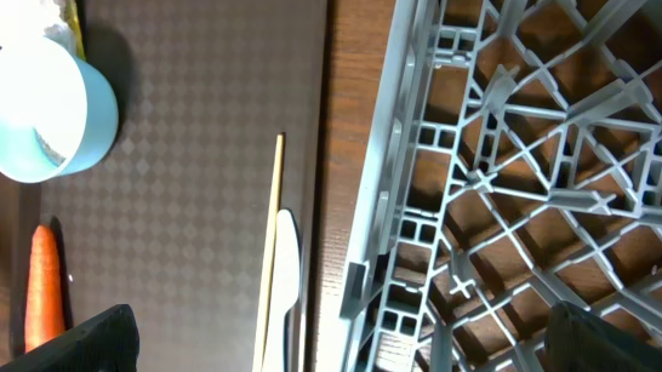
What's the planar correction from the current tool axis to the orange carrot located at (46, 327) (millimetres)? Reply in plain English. In gripper coordinates, pointing the fingers straight at the orange carrot located at (46, 327) calls for a shift of 273 millimetres left and 188 millimetres down.
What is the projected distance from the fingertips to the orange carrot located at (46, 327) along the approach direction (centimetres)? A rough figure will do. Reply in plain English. The forward distance from the fingertips along the approach axis to the orange carrot located at (46, 327) is 20 centimetres.
